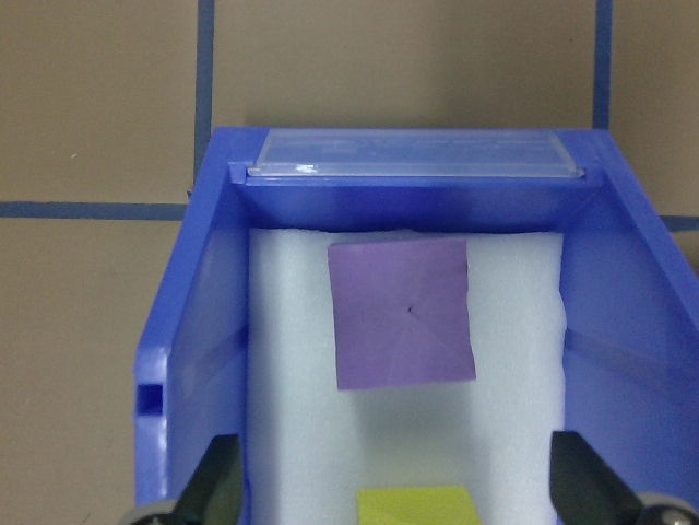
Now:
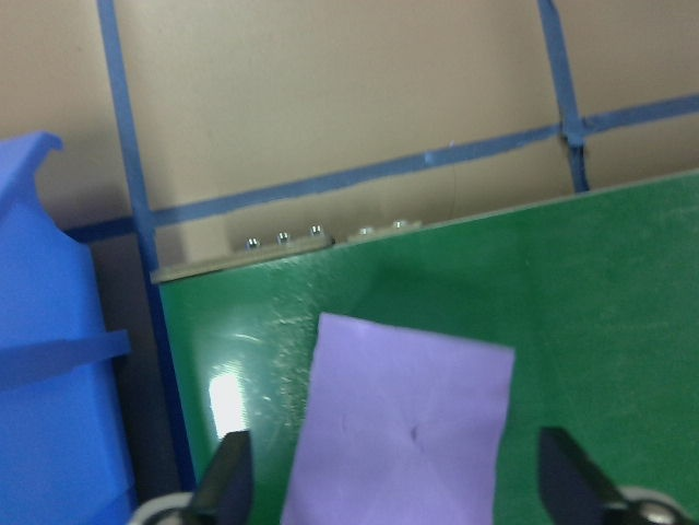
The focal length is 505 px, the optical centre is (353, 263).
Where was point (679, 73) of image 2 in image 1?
out of view
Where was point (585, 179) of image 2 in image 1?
out of view
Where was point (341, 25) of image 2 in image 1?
out of view
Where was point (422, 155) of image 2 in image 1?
out of view
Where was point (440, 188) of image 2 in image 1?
out of view
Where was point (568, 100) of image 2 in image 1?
out of view
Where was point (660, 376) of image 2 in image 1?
out of view
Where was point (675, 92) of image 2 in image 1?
out of view
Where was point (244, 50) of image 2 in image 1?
out of view
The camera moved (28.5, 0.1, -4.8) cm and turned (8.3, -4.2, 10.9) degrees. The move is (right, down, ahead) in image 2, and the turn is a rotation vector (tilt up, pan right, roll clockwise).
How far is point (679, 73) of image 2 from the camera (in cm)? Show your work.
Match in image 1: out of view, so can't triangulate
Estimated depth ≈ 32.2 cm
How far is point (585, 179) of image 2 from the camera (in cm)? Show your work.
Match in image 1: out of view, so can't triangulate
Estimated depth ≈ 32.3 cm
